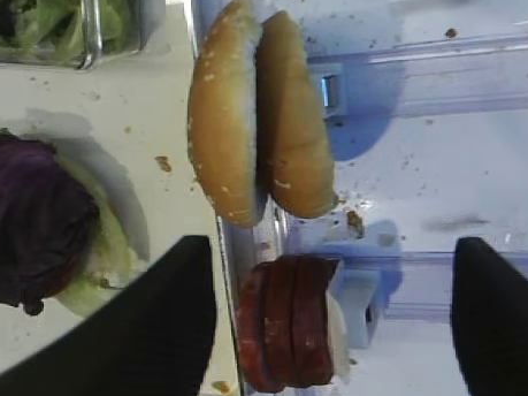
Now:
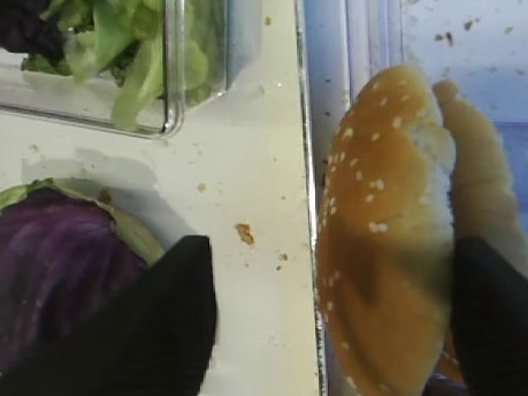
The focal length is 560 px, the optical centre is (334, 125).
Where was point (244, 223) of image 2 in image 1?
[162, 155]
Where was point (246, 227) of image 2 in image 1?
[164, 158]
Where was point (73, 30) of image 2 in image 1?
[21, 10]
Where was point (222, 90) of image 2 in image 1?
[137, 48]
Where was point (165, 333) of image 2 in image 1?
on the gripper
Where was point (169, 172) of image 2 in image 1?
[101, 120]
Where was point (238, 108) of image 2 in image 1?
[152, 63]
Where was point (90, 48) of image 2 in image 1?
[33, 20]
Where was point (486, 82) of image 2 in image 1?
[329, 25]
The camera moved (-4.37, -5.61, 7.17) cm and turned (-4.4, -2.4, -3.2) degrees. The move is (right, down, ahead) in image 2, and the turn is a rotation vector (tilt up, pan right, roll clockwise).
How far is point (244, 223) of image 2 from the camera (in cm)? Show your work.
Same point in image 1: (162, 155)
Lens distortion: small
Corrected for the turn = (162, 155) rotated by (4.4, 2.4, 3.2) degrees = (187, 103)
Disparity in y = 103 - 223 = -120 px
Pixels from centre = 103 - 125 = -22 px
Depth = (focal length × move down - pixels from centre × move ahead) / disparity = (560 × (-5.61) - (-22) × 7.17) / (-120) = (-3141.6 - (-157.74)) / (-120) = -2983.86 / (-120) = 24.9 cm
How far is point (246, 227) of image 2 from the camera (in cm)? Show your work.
Same point in image 1: (164, 158)
Lens distortion: small
Corrected for the turn = (164, 158) rotated by (4.4, 2.4, 3.2) degrees = (189, 106)
Disparity in y = 106 - 227 = -121 px
Pixels from centre = 106 - 125 = -19 px
Depth = (focal length × move down - pixels from centre × move ahead) / disparity = (560 × (-5.61) - (-19) × 7.17) / (-121) = (-3141.6 - (-136.23)) / (-121) = -3005.37 / (-121) = 24.8 cm
